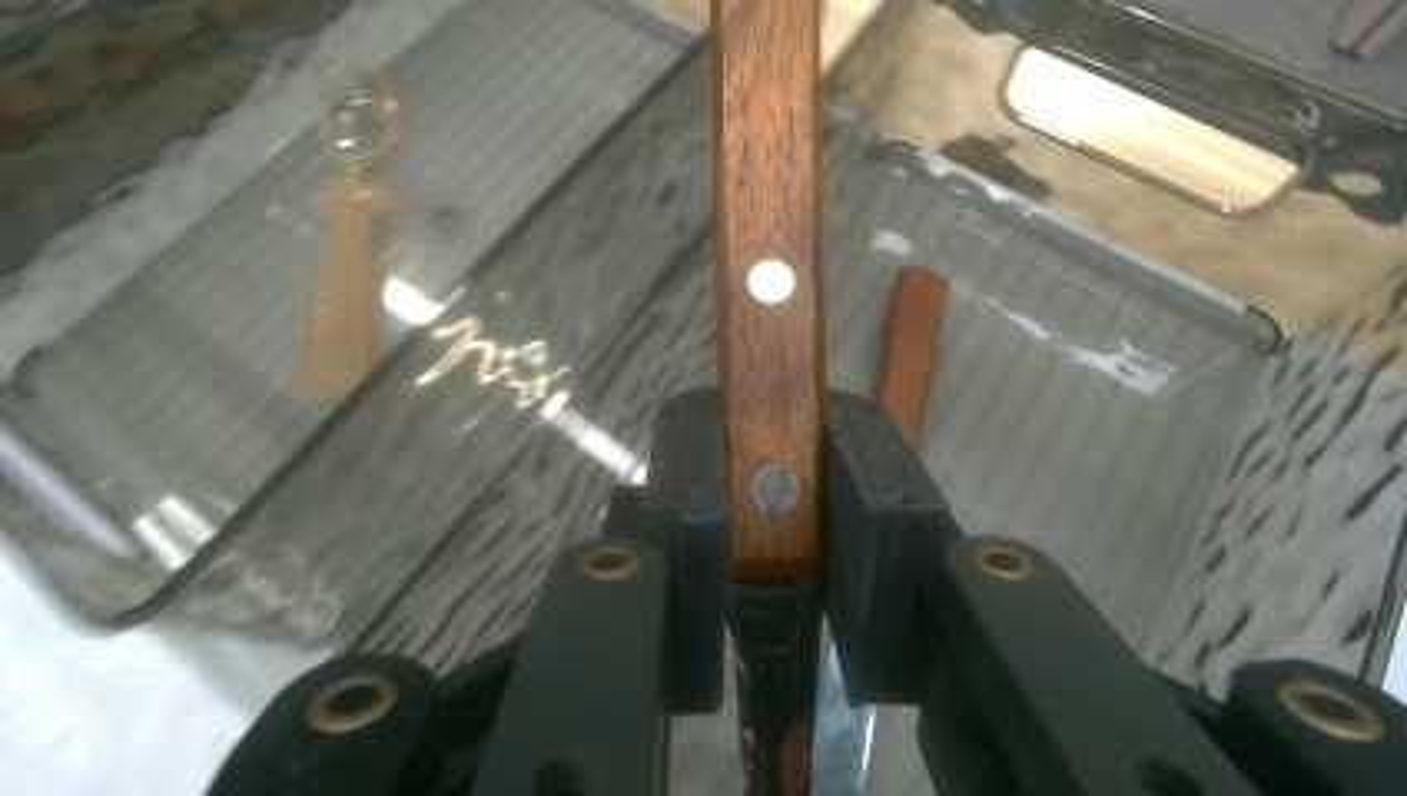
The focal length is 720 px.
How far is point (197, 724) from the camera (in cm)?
19.4
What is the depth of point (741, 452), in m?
0.088
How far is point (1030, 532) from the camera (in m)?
0.212
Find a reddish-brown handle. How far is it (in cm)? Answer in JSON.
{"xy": [768, 157], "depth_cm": 8.6}
